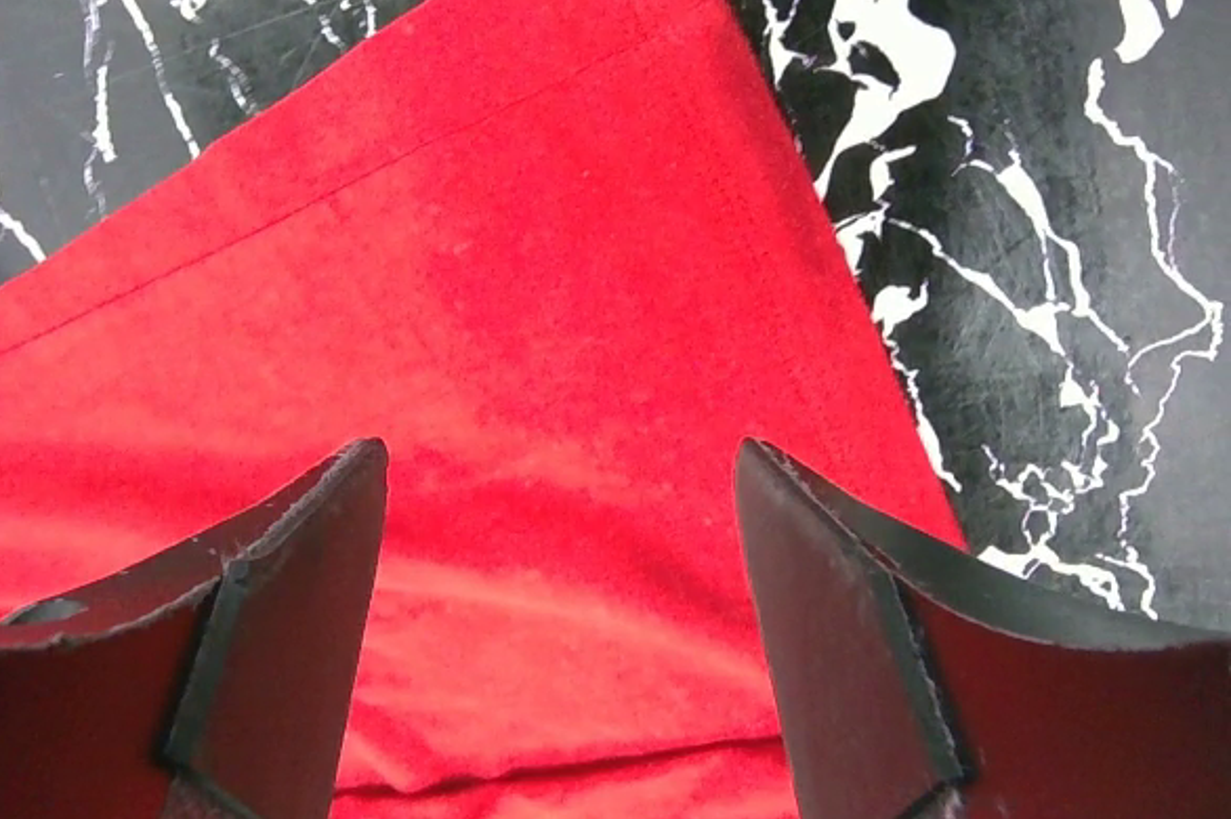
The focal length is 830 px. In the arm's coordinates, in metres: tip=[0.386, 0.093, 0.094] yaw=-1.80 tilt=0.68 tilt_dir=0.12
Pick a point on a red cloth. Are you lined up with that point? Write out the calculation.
Red cloth: at (524, 248)
Where the gripper would land if lowered straight down: (641, 357)
Offset right in the image: about -0.033 m
Offset up in the image: about 0.029 m
Image right, in the arm's axes = (cos(yaw), sin(yaw)) = (cos(-1.80), sin(-1.80)) = (-0.227, -0.974)
Image up, in the arm's axes = (-sin(yaw), cos(yaw)) = (0.974, -0.227)
Move = offset right * image right + offset up * image up = -0.033 * (-0.227, -0.974) + 0.029 * (0.974, -0.227) = (0.036, 0.026) m
New position = tip + move = (0.386, 0.093) + (0.036, 0.026) = (0.422, 0.119) m
Distance to move = sqrt(0.036^2 + 0.026^2) = 0.044 m
Lined up (within 0.02 m)? 0.044 >= 0.02, so no
